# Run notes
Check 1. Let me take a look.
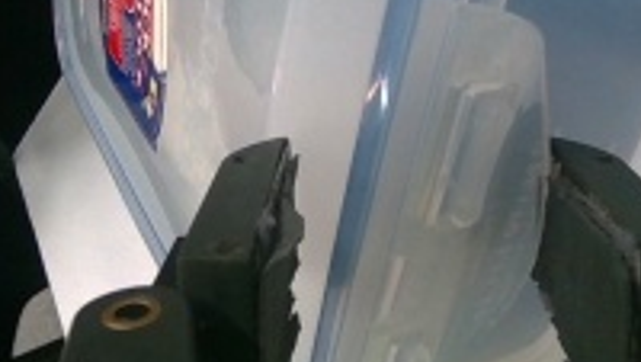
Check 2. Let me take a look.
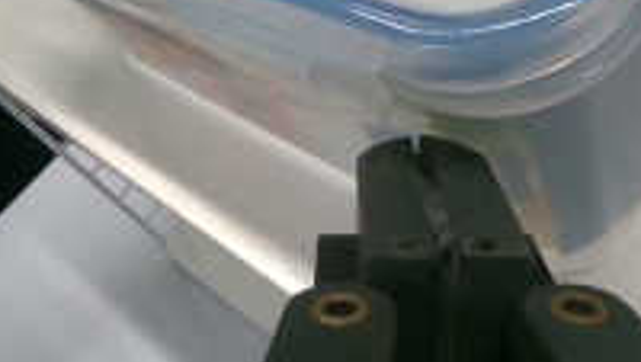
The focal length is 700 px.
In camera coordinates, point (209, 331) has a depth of 0.408 m.
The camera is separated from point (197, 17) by 0.107 m.
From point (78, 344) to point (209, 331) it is 0.095 m.
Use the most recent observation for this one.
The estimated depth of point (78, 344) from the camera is 0.444 m.
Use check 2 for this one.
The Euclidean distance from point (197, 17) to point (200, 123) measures 0.091 m.
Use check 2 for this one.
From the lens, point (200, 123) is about 0.196 m away.
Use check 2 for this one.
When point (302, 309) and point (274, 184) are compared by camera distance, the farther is point (274, 184).
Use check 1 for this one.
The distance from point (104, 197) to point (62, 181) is 0.047 m.
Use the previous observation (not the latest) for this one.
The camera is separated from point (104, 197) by 0.323 m.
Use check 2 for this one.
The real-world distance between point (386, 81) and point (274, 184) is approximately 0.087 m.
